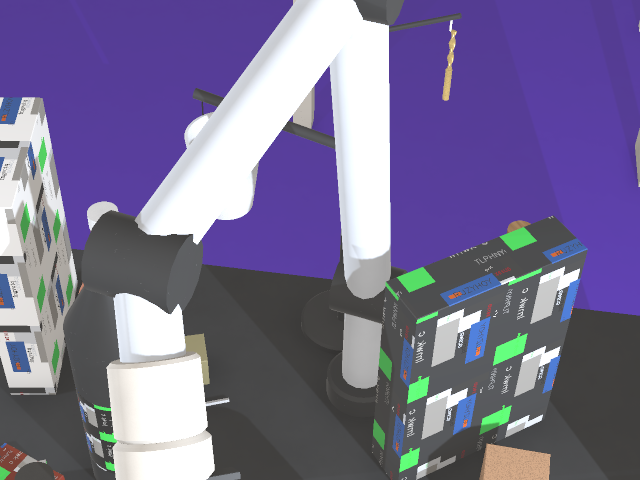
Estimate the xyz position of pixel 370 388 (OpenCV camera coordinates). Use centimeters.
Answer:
(5.7, 16.9, 128.4)

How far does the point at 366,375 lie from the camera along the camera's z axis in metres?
1.267

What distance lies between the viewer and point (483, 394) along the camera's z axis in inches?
46.86

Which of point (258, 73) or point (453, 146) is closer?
point (258, 73)

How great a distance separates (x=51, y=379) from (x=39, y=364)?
2.8cm

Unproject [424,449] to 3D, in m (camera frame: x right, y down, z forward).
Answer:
(0.111, 0.223, 1.203)

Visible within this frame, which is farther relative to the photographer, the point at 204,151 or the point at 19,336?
the point at 19,336

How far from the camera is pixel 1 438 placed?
1.268 meters

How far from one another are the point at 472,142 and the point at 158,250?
2.377m

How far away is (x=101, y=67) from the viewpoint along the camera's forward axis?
3.316 m

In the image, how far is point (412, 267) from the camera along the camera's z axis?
2749 mm

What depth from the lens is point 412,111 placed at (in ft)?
10.471

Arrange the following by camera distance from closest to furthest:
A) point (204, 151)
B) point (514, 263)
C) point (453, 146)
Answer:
1. point (204, 151)
2. point (514, 263)
3. point (453, 146)

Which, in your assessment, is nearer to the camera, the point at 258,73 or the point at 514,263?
the point at 258,73

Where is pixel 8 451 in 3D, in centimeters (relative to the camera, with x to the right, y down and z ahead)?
(-28.3, 19.2, 102.6)

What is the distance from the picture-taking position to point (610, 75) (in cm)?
333.2

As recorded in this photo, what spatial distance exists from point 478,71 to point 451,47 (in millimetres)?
2310

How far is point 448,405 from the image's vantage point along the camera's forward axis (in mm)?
1168

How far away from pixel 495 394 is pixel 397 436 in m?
0.117

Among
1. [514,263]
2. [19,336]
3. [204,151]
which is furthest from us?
[19,336]

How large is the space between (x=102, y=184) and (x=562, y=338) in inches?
76.70

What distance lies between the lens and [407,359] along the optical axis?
42.80 inches

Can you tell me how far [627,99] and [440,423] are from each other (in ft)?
7.479
